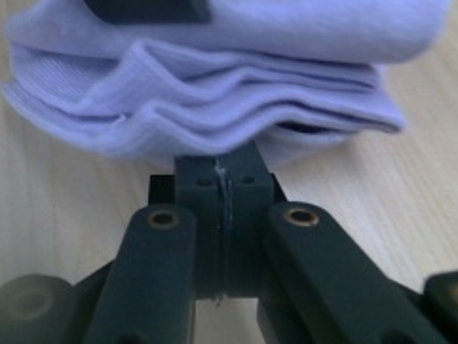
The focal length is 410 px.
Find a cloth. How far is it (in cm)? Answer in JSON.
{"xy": [147, 92], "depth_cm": 8.6}
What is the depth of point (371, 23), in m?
0.084
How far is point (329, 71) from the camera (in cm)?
9.0
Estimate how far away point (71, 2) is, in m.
0.088
